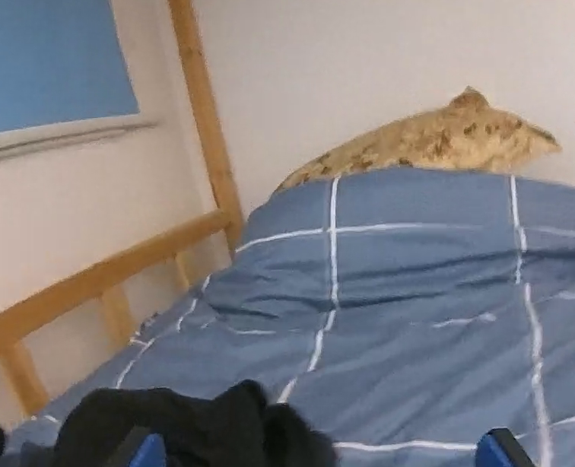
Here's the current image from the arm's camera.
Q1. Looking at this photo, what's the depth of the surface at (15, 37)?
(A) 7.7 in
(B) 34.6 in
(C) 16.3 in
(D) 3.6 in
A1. (B) 34.6 in

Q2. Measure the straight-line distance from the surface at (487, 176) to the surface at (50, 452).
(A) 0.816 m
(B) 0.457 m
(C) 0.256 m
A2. (A) 0.816 m

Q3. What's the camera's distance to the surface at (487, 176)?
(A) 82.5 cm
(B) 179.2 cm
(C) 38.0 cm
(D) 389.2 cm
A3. (A) 82.5 cm

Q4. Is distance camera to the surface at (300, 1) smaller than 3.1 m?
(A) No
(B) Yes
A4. (B) Yes

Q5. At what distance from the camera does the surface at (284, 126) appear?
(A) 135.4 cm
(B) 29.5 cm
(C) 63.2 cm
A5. (A) 135.4 cm

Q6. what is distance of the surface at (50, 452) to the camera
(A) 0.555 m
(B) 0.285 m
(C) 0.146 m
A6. (B) 0.285 m

